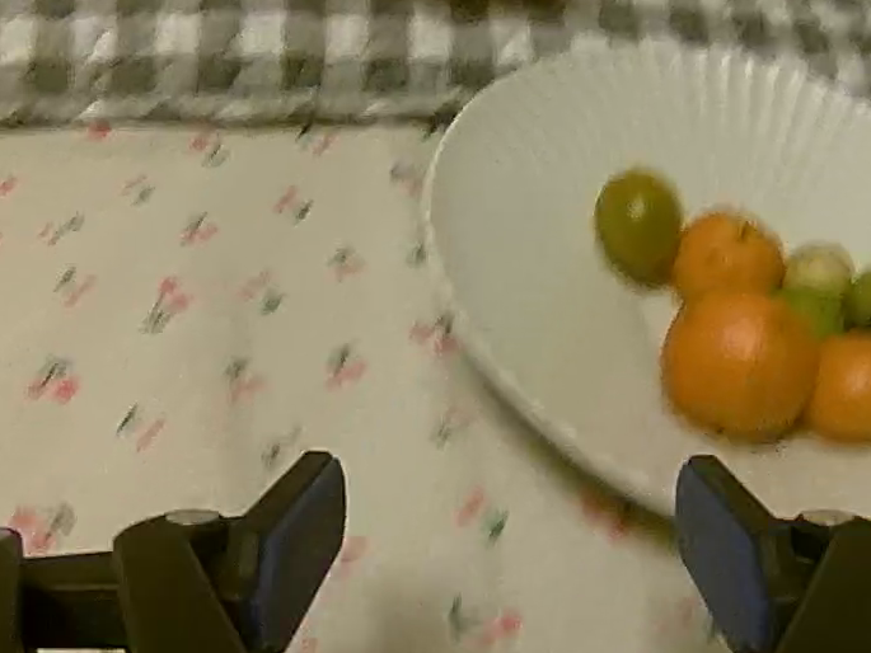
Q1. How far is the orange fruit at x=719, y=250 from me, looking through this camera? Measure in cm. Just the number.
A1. 29.1

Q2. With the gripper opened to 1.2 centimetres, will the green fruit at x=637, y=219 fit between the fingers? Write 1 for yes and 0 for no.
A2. 0

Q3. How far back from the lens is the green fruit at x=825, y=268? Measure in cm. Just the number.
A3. 29.8

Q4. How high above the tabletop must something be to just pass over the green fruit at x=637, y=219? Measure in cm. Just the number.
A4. 3.2

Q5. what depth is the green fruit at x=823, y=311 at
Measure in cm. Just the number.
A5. 28.1

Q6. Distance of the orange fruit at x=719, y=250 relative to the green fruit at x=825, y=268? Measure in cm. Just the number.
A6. 3.9

